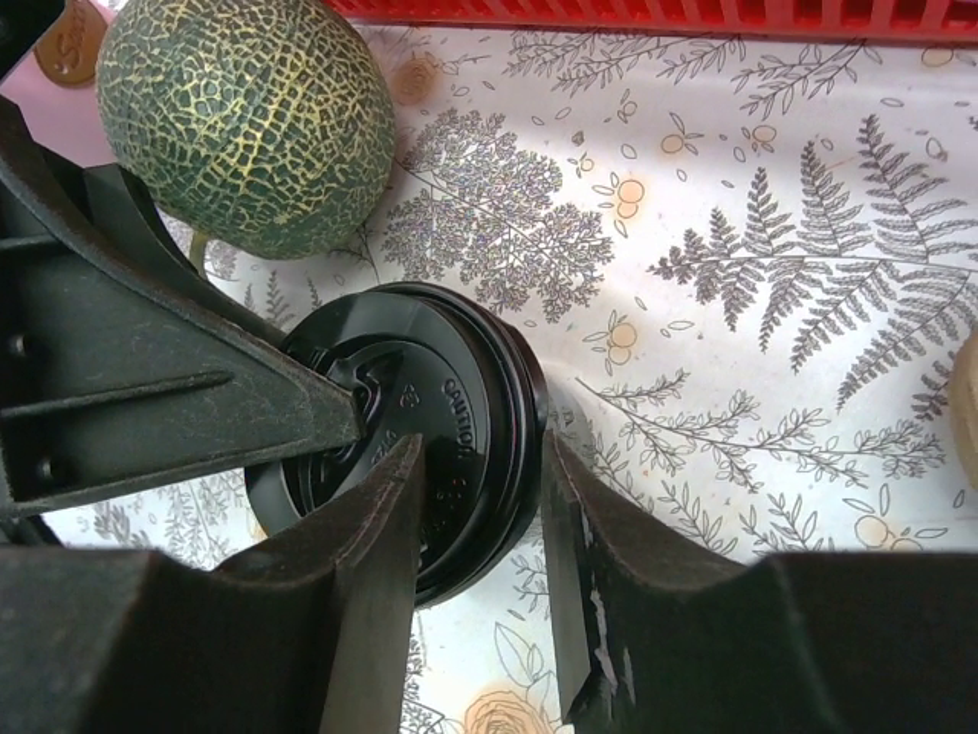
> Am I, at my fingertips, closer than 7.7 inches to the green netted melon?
yes
